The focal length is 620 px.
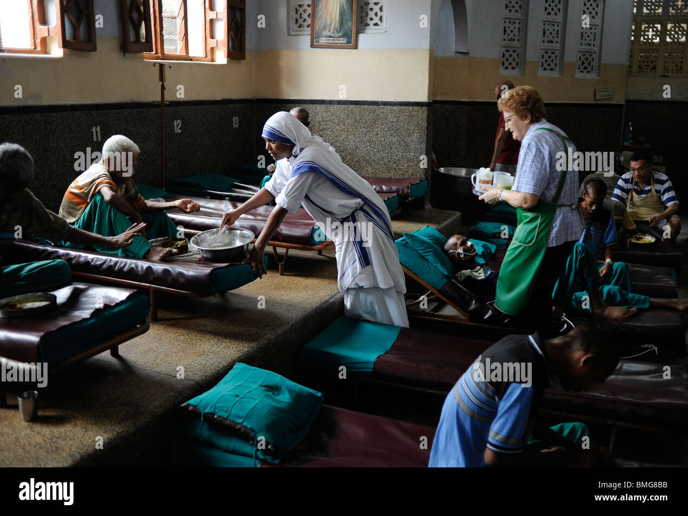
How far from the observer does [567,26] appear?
945cm

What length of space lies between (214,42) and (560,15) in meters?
5.48

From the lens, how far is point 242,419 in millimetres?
2648

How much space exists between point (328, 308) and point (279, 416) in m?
1.57

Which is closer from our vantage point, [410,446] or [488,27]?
[410,446]

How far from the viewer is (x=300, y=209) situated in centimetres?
591

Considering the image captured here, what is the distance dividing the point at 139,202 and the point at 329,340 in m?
1.93

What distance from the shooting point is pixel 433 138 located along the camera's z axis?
8.95m

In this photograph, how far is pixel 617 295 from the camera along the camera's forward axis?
4.54m

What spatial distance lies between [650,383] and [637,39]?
886 cm

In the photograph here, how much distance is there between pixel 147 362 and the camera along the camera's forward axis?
3202 millimetres

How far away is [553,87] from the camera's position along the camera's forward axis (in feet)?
31.3

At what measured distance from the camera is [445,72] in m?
8.77

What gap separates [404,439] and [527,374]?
3.52 feet

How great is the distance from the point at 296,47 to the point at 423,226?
2.86 m

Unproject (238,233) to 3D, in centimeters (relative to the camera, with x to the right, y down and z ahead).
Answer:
(-72, -17, 421)

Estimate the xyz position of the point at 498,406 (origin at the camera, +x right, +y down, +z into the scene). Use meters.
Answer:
(0.48, 0.46, 1.95)

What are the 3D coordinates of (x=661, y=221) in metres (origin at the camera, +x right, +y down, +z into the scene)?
(3.18, -0.37, 6.21)
